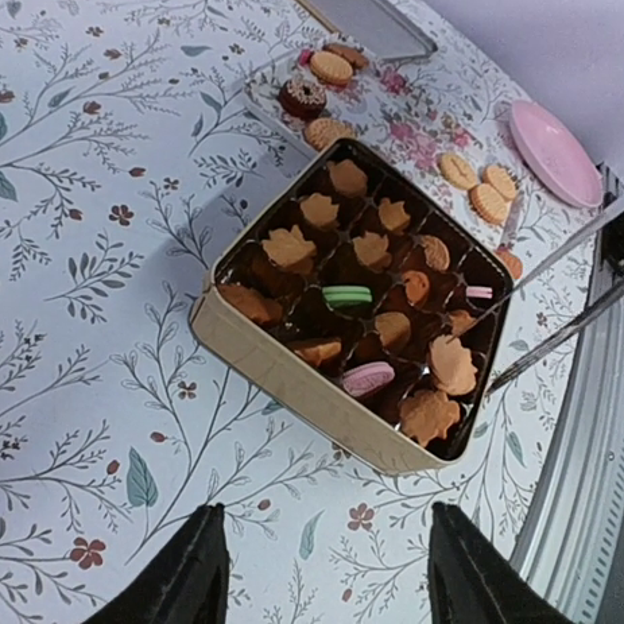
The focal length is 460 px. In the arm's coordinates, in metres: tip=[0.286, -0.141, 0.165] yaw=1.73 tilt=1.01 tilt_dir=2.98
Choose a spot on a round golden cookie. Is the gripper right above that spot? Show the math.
Round golden cookie: at (456, 169)
Going straight down, the gripper lands at: (196, 517)
Offset right in the picture ≈ 0.227 m
Offset up in the picture ≈ 0.334 m
Picture right, in the arm's axes = (cos(yaw), sin(yaw)) = (cos(1.73), sin(1.73)) = (-0.159, 0.987)
Picture up, in the arm's axes = (-sin(yaw), cos(yaw)) = (-0.987, -0.159)
Move = offset right × picture right + offset up × picture up = 0.227 × (-0.159, 0.987) + 0.334 × (-0.987, -0.159) = (-0.366, 0.171) m
Target = tip + move = (0.286, -0.141) + (-0.366, 0.171) = (-0.080, 0.030) m
Length of the move = √((-0.366)² + 0.171²) = 0.404 m
Lined up (within 0.02 m)? 0.404 ≥ 0.02, so no
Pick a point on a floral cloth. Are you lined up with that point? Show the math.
Floral cloth: at (99, 162)
Going straight down, the gripper lands at: (196, 517)
Offset right in the picture ≈ -0.098 m
Offset up in the picture ≈ 0.219 m
Picture right, in the arm's axes = (cos(yaw), sin(yaw)) = (cos(1.73), sin(1.73)) = (-0.159, 0.987)
Picture up, in the arm's axes = (-sin(yaw), cos(yaw)) = (-0.987, -0.159)
Move = offset right × picture right + offset up × picture up = -0.098 × (-0.159, 0.987) + 0.219 × (-0.987, -0.159) = (-0.201, -0.132) m
Target = tip + move = (0.286, -0.141) + (-0.201, -0.132) = (0.085, -0.273) m
Length of the move = √((-0.201)² + (-0.132)²) = 0.240 m
Lined up (within 0.02 m)? 0.240 ≥ 0.02, so no
